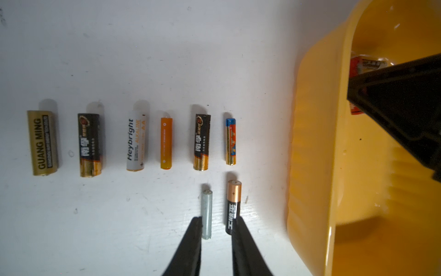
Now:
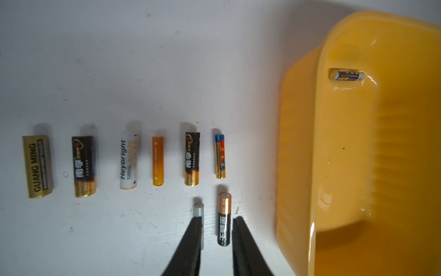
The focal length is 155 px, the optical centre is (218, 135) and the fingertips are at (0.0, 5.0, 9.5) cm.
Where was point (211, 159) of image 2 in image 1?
[221, 145]
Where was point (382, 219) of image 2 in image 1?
[399, 216]
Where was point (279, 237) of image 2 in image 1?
[290, 229]
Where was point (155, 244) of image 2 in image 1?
[161, 230]
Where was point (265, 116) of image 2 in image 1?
[279, 102]
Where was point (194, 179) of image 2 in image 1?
[203, 164]
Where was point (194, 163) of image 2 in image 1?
[204, 147]
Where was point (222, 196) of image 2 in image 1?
[232, 183]
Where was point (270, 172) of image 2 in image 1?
[282, 161]
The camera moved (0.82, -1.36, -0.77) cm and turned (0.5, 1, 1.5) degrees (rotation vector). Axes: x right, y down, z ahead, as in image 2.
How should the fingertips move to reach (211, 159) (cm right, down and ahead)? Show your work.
Match in image 1: (221, 145)
Lens distortion: small
Corrected for the turn = (221, 145) rotated by (-0.5, -1, -1.5) degrees = (219, 146)
Parallax in y = 146 - 159 = -13 px
Pixels from centre = 146 - 135 = 11 px
Depth = (focal length * move down - pixels from centre * move ahead) / parallax = (155 * (-1.36) - 11 * (-0.77)) / (-13) = (-210.8 - (-8.47)) / (-13) = -202.33 / (-13) = 15.6 cm
Right of the camera = (x - centre x) * depth / focal length = (211 - 218) * 15.6 / 155 = -0.7 cm
Down from the camera = (y - centre y) * depth / focal length = (159 - 135) * 15.6 / 155 = 2.4 cm
From the fingertips = (right, down, depth) - fingertips = (-0.7, 2.4, 15.6) - (0.0, 5.0, 9.5) = (-0.7, -2.6, 6.1) cm
Would the fingertips close on that exact spot? no
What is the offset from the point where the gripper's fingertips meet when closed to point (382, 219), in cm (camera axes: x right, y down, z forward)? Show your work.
Match in image 1: (399, 216)
Lens distortion: small
Corrected for the turn = (399, 216) rotated by (-0.5, -1, -1.5) degrees = (396, 211)
Parallax in x = 396 - 382 = 14 px
Pixels from centre = 396 - 218 = 178 px
Depth = (focal length * move right - pixels from centre * move ahead) / parallax = (155 * 0.82 - 178 * (-0.77)) / 14 = (127.1 - (-137.06)) / 14 = 264.16 / 14 = 18.9 cm
Right of the camera ≈ 20.1 cm
Down from the camera ≈ 9.7 cm
From the fingertips = (right, down, depth) - fingertips = (20.1, 9.7, 18.9) - (0.0, 5.0, 9.5) = (20.1, 4.7, 9.4) cm
Would the fingertips close on that exact spot? no
